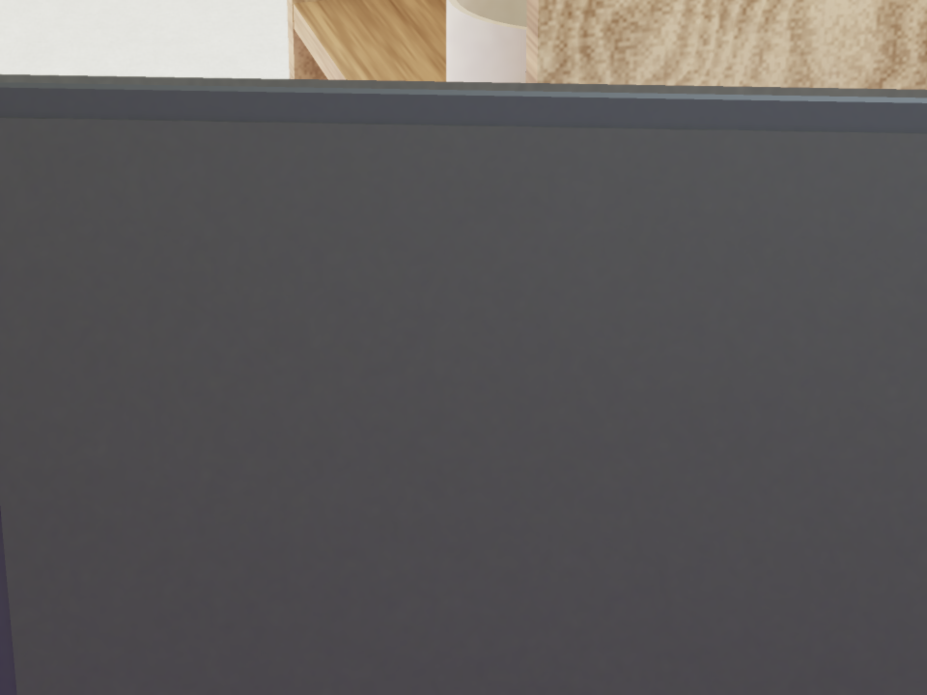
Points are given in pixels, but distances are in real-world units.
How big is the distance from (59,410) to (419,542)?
0.103 meters

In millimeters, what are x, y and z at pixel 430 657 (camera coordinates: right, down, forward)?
(-9, 86, 720)

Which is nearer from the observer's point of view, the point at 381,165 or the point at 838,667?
the point at 381,165

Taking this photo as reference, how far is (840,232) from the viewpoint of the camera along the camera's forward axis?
25.93 inches

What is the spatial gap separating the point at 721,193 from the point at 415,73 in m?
0.523

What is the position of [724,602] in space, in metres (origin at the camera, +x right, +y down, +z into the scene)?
(0.071, 0.070, 0.708)

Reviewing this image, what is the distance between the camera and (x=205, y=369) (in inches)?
26.94

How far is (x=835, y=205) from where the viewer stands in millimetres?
655

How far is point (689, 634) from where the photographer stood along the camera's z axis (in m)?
0.713

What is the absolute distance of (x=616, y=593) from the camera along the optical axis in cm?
70.8

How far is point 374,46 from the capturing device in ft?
3.928

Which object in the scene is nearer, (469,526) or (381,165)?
(381,165)

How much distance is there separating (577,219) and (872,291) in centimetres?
7.8

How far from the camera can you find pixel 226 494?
701 millimetres

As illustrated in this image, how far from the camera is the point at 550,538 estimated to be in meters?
0.702

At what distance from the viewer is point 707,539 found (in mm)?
700

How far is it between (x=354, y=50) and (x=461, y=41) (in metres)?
0.198

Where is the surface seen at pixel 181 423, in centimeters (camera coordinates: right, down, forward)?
(-7.5, 2.0, 69.2)

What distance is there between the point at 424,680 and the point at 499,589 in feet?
0.120

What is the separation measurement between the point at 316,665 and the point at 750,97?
0.669ft
